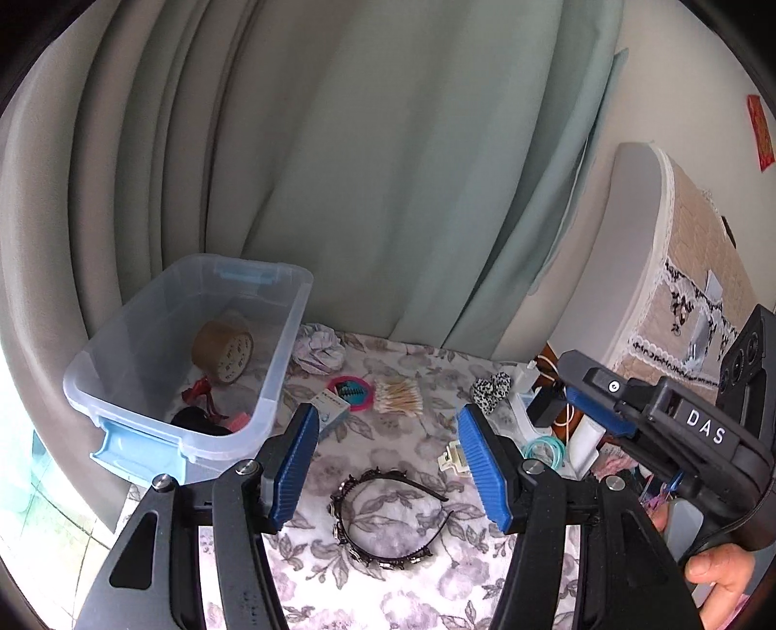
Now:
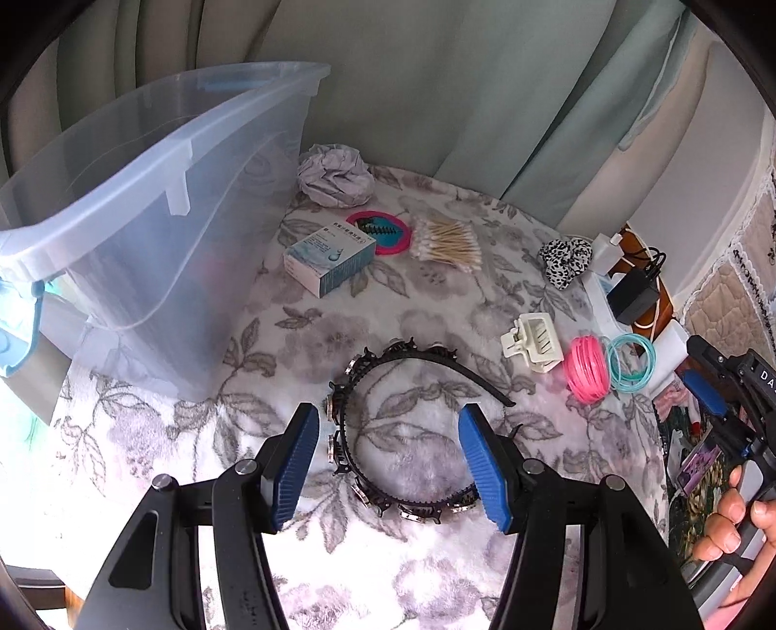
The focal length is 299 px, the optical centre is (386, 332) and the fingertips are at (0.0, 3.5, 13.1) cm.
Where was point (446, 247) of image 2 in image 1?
[397, 402]
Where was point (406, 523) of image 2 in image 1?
[383, 570]
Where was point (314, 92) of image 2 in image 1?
[305, 300]
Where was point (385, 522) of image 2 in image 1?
[370, 570]
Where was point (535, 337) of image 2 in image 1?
[459, 456]
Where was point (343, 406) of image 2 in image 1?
[339, 508]
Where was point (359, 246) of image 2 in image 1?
[339, 410]
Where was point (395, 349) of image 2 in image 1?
[367, 474]
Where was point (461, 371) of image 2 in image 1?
[410, 483]
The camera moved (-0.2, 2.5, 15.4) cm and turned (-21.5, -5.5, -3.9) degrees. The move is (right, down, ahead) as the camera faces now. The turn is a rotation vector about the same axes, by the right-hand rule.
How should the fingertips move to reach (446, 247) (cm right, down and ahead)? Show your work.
In image 1: (397, 402)
Lens distortion: too large to triangulate
Estimated depth ≈ 29.0 cm
Right of the camera ≈ 6.1 cm
Down from the camera ≈ -8.6 cm
From the fingertips = (right, down, depth) - fingertips = (6.1, -8.6, 29.0) - (0.0, 3.5, 13.1) = (6.1, -12.1, 15.9) cm
If I closed now, would that point be between the fingertips? no
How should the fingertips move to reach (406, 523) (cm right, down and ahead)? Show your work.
In image 1: (383, 570)
Lens distortion: too large to triangulate
Estimated depth ≈ 16.0 cm
Right of the camera ≈ 1.3 cm
Down from the camera ≈ 12.0 cm
From the fingertips = (right, down, depth) - fingertips = (1.3, 12.0, 16.0) - (0.0, 3.5, 13.1) = (1.3, 8.5, 2.9) cm
If I closed now, would that point be between the fingertips? no
